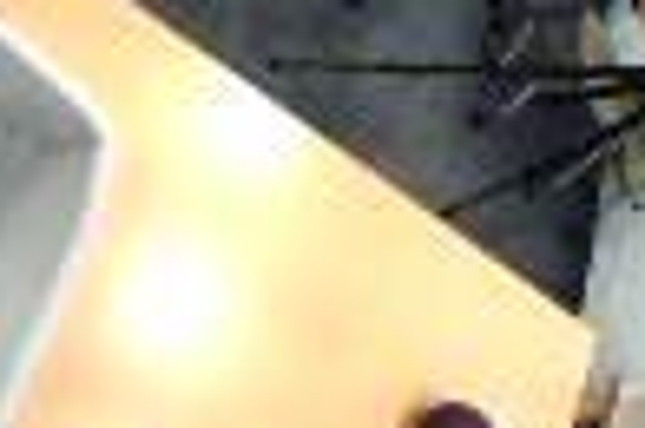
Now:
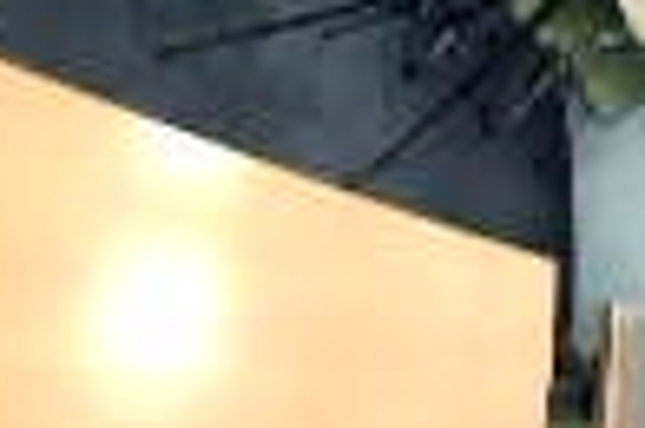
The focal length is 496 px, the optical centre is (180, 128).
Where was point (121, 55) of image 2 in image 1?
[236, 56]
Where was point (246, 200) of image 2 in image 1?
[420, 265]
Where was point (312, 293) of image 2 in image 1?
[445, 347]
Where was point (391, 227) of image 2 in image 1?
[503, 298]
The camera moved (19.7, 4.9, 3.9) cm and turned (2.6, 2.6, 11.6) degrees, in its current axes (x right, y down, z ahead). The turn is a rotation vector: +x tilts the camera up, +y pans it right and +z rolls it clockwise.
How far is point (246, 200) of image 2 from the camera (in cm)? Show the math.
Same point in image 1: (420, 265)
Lens distortion: too large to triangulate
Depth by eye ~ 44.8 cm
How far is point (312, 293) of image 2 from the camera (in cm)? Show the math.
Same point in image 1: (445, 347)
Lens distortion: too large to triangulate
Depth by eye ~ 45.7 cm
